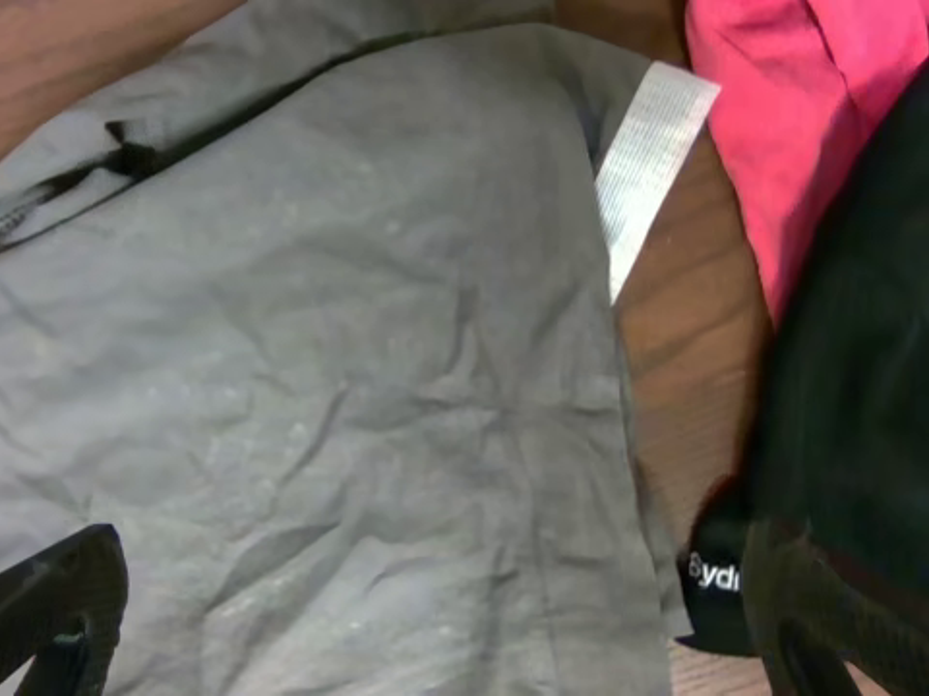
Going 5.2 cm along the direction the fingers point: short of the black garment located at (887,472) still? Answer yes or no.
yes
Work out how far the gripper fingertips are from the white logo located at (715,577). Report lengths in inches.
8.1 in
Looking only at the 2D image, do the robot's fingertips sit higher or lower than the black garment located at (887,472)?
lower
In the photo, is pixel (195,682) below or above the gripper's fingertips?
below
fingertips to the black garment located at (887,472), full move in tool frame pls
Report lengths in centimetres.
right: 17.7 cm, then down: 7.3 cm, then forward: 12.8 cm
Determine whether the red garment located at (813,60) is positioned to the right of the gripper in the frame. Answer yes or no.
yes
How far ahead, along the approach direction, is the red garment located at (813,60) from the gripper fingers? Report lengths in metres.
0.179 m
